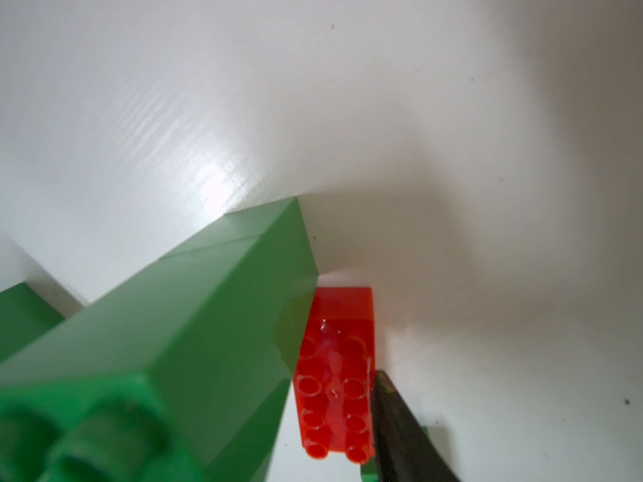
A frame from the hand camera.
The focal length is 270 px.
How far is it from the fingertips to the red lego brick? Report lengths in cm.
1.9 cm in a straight line.
